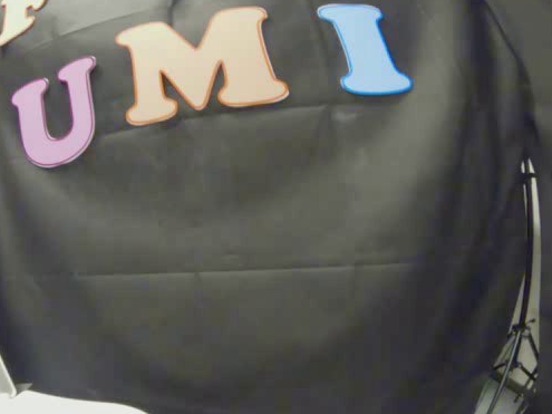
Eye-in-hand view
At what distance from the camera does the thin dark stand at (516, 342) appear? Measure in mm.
754 mm
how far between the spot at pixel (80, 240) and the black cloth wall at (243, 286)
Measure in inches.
16.1 in
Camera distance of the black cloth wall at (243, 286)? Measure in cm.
71.3 cm
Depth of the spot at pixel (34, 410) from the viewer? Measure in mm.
518 mm
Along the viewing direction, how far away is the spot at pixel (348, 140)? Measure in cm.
73.7 cm
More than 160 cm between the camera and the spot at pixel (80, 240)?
No
